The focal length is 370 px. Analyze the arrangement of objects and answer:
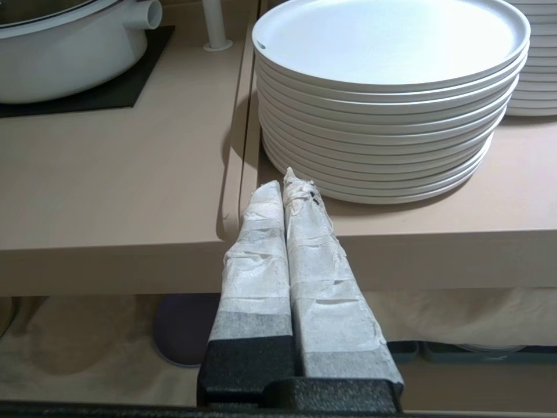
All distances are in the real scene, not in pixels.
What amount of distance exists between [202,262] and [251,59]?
1.113 feet

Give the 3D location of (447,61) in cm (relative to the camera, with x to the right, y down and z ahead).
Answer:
(12.9, -11.3, 29.5)

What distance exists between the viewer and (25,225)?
0.362 meters

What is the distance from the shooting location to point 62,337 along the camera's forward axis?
72.6 centimetres

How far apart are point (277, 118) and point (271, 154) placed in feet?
0.174

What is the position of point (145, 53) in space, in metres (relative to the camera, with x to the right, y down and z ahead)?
(-0.244, -0.284, 0.661)

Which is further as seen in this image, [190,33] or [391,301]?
[190,33]

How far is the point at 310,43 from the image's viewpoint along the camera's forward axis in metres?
0.338

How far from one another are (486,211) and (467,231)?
34mm

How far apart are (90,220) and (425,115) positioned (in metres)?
0.319

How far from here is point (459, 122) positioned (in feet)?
0.981

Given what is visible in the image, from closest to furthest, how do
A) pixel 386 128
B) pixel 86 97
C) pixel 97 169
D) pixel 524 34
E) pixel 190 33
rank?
pixel 386 128, pixel 524 34, pixel 97 169, pixel 86 97, pixel 190 33

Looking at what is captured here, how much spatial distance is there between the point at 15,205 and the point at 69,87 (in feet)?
0.810

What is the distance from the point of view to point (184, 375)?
664 millimetres

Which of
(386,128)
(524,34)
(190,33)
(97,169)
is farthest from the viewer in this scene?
(190,33)

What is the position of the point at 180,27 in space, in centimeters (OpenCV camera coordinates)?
(-20.4, -37.7, 75.9)

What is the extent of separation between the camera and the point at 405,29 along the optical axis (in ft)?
1.136

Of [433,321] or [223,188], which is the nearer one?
[223,188]

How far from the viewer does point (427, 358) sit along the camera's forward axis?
2.347 feet

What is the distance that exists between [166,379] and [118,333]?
0.142m

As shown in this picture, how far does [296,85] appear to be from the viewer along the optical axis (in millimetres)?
292

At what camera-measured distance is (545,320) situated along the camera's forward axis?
0.618 m

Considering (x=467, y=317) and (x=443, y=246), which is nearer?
(x=443, y=246)
